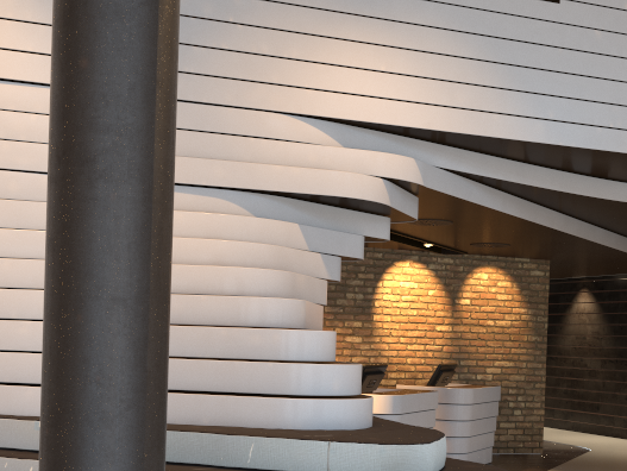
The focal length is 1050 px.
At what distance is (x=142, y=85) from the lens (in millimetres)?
3061

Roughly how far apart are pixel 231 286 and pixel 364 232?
1.90 meters

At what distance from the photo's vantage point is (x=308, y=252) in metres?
7.05

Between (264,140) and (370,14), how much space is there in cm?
119

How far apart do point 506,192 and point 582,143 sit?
48.9 inches

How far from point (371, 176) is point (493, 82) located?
1.22m

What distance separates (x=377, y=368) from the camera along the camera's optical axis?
10.1 meters

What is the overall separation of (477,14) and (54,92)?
5123mm

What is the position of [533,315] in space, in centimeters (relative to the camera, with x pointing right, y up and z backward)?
(286, -105, -1366)

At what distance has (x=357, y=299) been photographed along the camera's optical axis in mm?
12699

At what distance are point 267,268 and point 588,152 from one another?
299cm

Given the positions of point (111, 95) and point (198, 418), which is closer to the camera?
point (111, 95)

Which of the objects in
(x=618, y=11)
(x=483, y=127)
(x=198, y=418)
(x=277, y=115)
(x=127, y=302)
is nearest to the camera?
(x=127, y=302)

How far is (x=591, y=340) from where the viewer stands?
1710 centimetres

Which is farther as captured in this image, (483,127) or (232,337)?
(483,127)

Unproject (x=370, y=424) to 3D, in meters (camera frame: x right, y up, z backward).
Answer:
(0.31, -1.03, -5.70)

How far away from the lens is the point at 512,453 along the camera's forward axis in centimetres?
1337

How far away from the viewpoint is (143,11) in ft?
10.1

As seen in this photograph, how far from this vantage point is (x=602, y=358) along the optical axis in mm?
16850

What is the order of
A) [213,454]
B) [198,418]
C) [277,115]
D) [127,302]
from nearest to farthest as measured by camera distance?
[127,302] → [213,454] → [198,418] → [277,115]

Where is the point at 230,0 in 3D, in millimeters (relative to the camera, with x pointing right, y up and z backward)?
(-541, 1507, -6999)

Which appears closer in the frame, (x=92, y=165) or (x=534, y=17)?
(x=92, y=165)

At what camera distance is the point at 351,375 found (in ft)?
18.7
